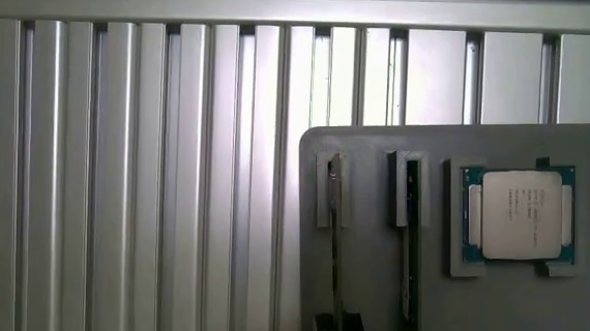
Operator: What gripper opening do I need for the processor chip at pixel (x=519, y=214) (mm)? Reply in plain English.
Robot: The processor chip at pixel (x=519, y=214) measures 37 millimetres across.
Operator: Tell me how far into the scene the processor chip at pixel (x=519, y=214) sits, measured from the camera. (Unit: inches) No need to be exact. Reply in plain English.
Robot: Measured from the camera, the processor chip at pixel (x=519, y=214) is 8 inches away.
